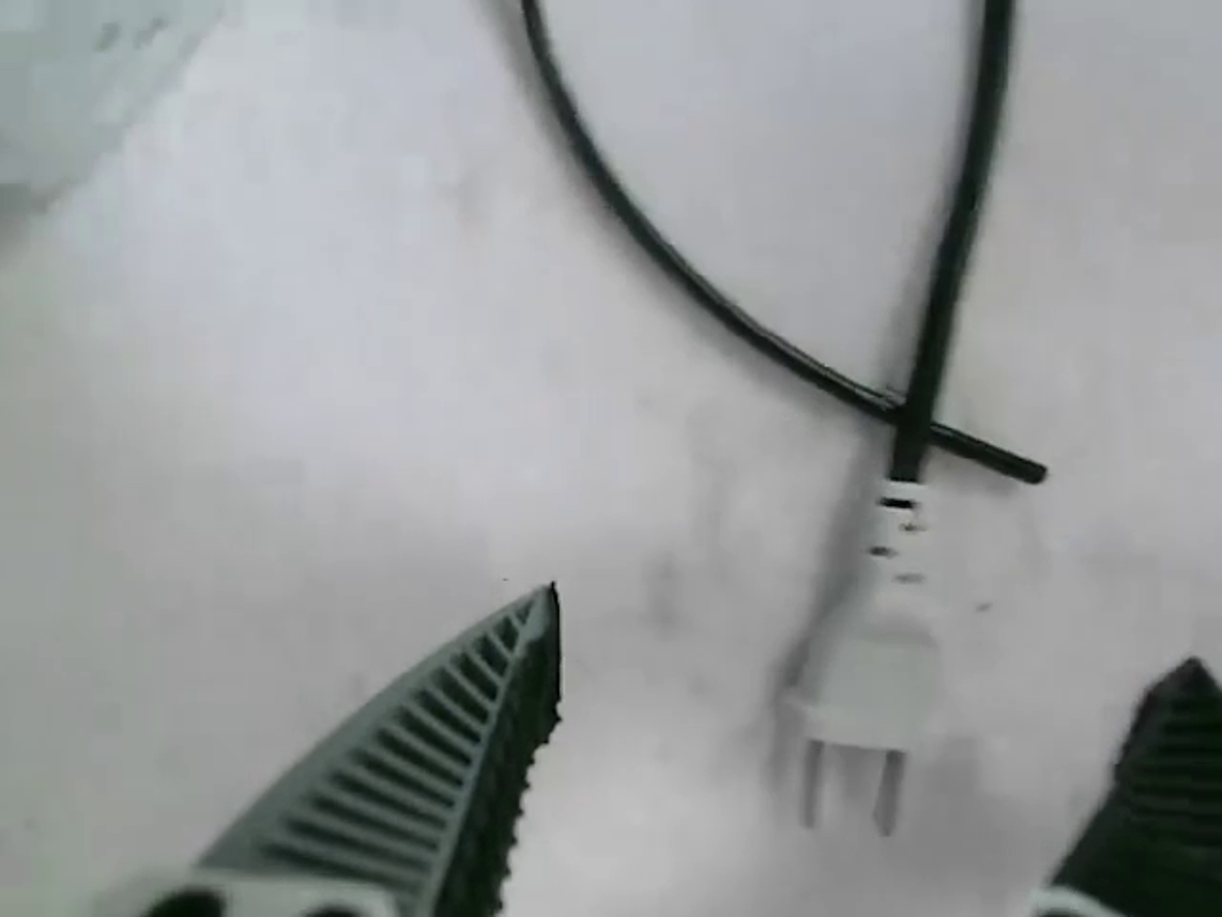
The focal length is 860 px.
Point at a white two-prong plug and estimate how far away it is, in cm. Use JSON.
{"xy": [871, 673], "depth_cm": 14.2}
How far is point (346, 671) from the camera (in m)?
0.139
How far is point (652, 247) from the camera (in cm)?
13.7
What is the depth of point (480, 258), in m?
0.137
